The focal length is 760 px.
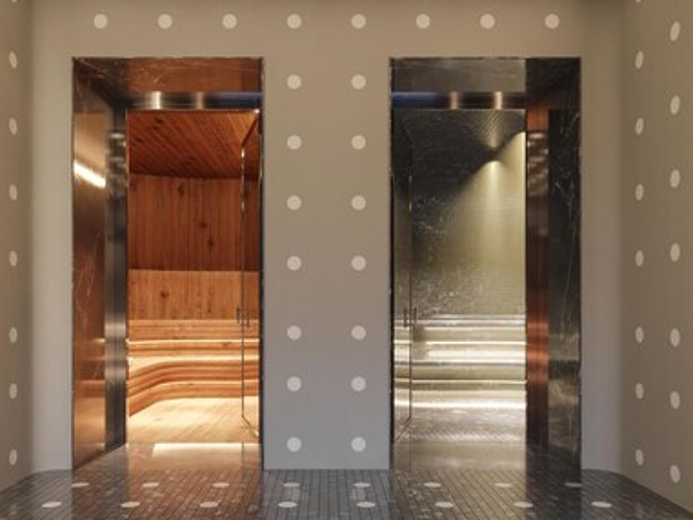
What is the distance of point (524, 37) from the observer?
18.8 feet

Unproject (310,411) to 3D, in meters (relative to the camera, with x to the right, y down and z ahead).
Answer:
(-0.27, 1.12, 5.64)

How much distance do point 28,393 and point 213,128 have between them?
3.89 m

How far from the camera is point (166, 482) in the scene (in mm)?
5218

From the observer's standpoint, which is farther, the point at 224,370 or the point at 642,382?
the point at 224,370

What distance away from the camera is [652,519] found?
4456 millimetres

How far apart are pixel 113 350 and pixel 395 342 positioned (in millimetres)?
2429

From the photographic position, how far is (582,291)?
18.9 ft

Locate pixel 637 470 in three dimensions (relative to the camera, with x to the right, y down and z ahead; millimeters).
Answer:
(1984, 1431, 5301)

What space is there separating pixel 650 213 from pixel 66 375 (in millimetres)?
4315

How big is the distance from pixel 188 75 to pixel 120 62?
52 centimetres

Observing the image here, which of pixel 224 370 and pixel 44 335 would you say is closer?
pixel 44 335

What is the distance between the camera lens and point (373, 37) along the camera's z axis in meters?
5.69

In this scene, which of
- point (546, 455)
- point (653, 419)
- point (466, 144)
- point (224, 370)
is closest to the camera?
point (653, 419)

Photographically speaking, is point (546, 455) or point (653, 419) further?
point (546, 455)

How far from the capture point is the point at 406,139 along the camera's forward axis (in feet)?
23.3

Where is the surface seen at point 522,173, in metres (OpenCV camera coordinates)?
(1.82, -0.89, 7.85)

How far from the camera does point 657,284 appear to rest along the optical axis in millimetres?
4976

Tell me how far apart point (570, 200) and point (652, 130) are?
970 millimetres

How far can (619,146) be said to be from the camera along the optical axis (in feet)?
18.6

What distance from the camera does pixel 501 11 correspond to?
18.8 ft

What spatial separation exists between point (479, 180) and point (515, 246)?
30.6 inches

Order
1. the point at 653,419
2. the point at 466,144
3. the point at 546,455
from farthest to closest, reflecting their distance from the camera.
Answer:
the point at 466,144
the point at 546,455
the point at 653,419
